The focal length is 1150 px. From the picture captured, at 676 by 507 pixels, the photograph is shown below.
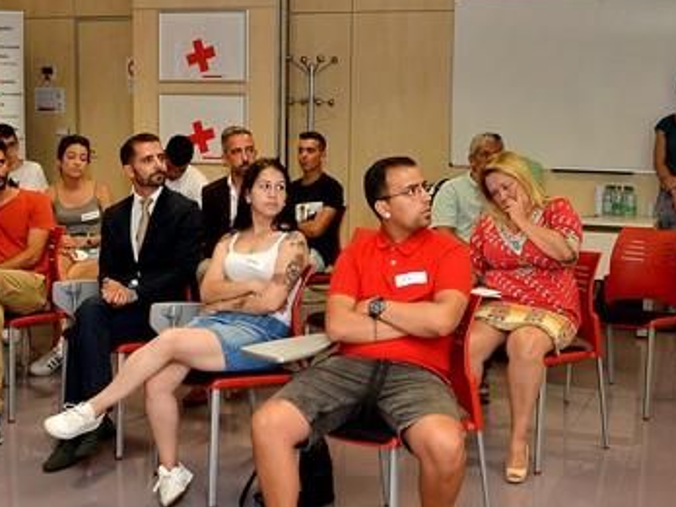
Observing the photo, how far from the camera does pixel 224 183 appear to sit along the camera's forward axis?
567 cm

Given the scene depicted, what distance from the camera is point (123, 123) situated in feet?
30.7

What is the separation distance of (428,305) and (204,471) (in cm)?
133

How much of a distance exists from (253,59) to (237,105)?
36 centimetres

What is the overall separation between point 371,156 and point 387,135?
0.20 meters

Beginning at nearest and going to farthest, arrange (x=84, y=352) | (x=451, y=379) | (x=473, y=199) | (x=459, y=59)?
(x=451, y=379) → (x=84, y=352) → (x=473, y=199) → (x=459, y=59)

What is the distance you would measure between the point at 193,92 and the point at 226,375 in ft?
16.1

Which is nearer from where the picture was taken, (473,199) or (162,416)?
(162,416)

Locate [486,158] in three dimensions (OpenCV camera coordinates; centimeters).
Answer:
(69, -44, 541)

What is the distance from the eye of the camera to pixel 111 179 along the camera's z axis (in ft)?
30.9

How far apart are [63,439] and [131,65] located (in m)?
5.47

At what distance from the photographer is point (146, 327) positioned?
4.55 metres

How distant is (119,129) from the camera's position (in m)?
9.38

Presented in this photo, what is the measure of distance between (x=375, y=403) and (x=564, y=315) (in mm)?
1339

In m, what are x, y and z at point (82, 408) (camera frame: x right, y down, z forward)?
(-0.86, 0.52, 3.82)

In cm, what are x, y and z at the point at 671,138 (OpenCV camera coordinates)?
(212, -73, 741)

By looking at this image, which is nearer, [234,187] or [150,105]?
[234,187]

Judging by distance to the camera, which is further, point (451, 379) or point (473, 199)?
point (473, 199)

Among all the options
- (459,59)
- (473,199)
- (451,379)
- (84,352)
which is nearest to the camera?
(451,379)

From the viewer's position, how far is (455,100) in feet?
26.6

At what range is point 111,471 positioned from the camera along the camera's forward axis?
13.9 ft

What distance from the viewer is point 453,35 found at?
810cm

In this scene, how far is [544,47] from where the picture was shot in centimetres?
785
